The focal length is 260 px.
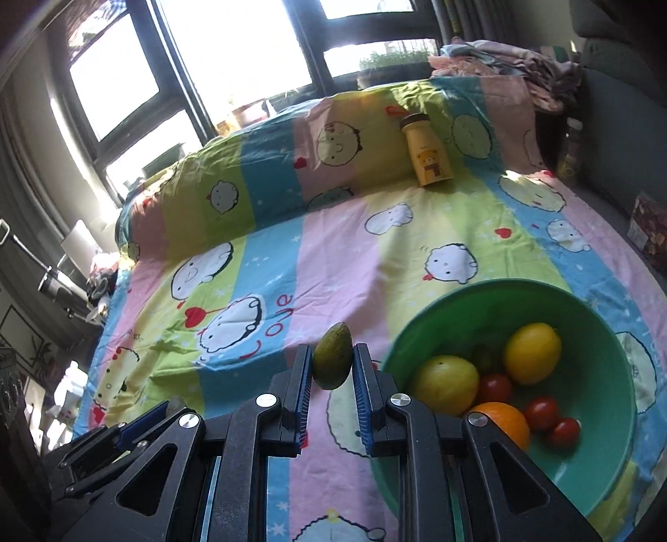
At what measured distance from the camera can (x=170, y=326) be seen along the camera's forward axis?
0.357 m

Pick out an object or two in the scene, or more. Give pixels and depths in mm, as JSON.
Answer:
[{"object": "yellow-green fruit", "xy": [332, 362], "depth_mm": 108}, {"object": "green bowl", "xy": [471, 300], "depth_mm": 191}]

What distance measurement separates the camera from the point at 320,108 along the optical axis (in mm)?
428

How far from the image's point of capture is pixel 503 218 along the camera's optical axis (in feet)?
1.076

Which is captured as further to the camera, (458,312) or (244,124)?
(244,124)

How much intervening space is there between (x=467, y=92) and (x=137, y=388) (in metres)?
0.860

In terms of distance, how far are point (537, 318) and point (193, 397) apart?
1.270 ft

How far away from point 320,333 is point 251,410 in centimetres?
18.5

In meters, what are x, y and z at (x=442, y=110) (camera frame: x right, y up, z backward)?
(0.232, 0.367, -0.413)

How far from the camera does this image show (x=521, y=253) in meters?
0.274

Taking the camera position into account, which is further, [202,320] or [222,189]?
[222,189]

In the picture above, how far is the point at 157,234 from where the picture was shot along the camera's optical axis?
544mm

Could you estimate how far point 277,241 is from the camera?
1.485 feet

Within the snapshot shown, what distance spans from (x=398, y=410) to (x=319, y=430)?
158 millimetres

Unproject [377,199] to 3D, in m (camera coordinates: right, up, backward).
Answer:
(0.082, 0.155, -0.442)

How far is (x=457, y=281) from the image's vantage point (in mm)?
270

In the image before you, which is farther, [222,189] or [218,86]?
[218,86]

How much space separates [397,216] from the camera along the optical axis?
0.374 meters
